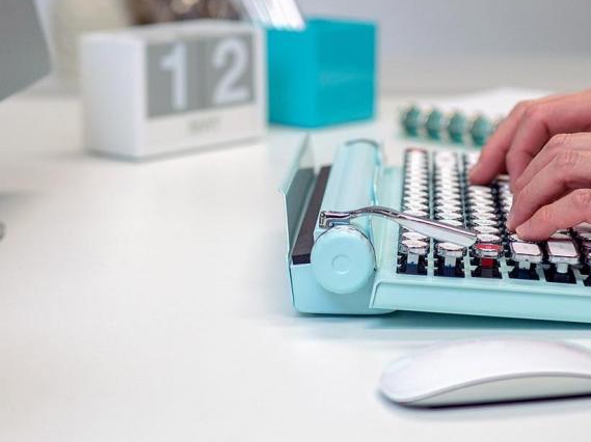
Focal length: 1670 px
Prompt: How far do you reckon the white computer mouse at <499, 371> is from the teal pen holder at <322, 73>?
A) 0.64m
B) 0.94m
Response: A)

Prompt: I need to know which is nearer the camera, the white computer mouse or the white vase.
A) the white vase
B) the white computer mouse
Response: B)

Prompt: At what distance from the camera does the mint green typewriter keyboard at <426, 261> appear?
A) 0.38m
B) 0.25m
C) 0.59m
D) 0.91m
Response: D)

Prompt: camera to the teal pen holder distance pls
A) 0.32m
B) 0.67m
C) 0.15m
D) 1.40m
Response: D)

